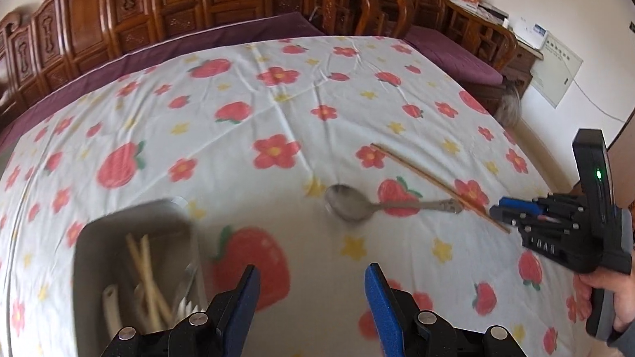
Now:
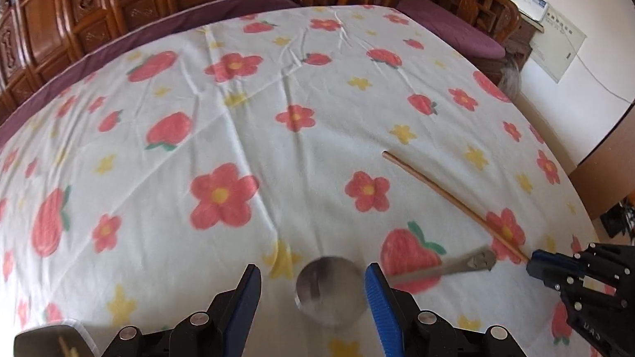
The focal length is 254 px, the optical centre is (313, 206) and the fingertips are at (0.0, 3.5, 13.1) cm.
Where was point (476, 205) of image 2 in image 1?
[447, 174]
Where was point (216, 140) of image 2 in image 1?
[270, 121]
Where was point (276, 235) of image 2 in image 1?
[312, 174]
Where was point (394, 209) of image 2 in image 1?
[387, 168]
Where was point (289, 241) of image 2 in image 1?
[319, 178]
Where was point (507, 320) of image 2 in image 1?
[475, 251]
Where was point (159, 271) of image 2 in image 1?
[227, 191]
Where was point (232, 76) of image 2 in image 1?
[278, 82]
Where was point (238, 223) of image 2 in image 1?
[287, 166]
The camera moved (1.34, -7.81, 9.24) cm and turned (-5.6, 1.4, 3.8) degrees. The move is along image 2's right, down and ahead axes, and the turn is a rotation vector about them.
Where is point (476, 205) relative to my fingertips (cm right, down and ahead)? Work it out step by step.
In image 1: (447, 174)
Lens distortion: too large to triangulate
Estimated depth ≈ 19.1 cm
Right of the camera ≈ 14.3 cm
Down from the camera ≈ -0.1 cm
From the fingertips = (right, down, depth) − fingertips = (14.3, -0.1, 19.1) − (0.0, 3.5, 13.1) = (14.3, -3.6, 6.0) cm
Between the fingers? no
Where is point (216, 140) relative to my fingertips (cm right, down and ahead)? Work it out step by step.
In image 1: (270, 121)
Lens distortion: small
With the camera's turn undone = (270, 121) rotated by (5.6, -1.4, -3.8) degrees = (255, 95)
Disparity in y = 95 − 140 = -45 px
Pixels from centre = 95 − 206 = -111 px
Depth = (focal length × move down − pixels from centre × move ahead) / disparity = (254 × (-7.81) − (-111) × 9.24) / (-45) = (-1983.74 − (-1025.64)) / (-45) = -958.1 / (-45) = 21.3 cm
Right of the camera ≈ -8.8 cm
Down from the camera ≈ -6.0 cm
From the fingertips = (right, down, depth) − fingertips = (-8.8, -6.0, 21.3) − (0.0, 3.5, 13.1) = (-8.8, -9.5, 8.2) cm
Between the fingers? no
